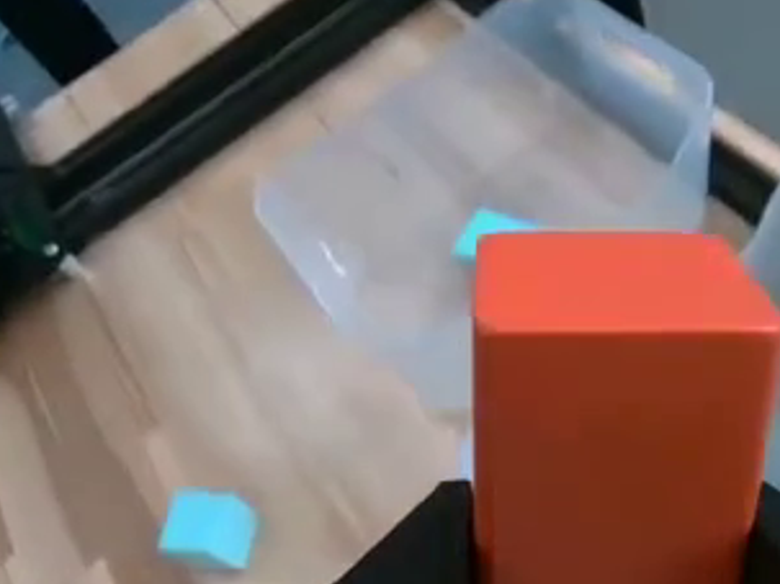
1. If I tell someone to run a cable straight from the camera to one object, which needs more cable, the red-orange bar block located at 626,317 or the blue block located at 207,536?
the blue block
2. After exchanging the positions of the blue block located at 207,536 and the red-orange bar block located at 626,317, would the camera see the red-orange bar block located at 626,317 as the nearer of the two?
no
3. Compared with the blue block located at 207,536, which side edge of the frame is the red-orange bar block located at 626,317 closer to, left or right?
right
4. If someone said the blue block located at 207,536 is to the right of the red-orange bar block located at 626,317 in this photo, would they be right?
no
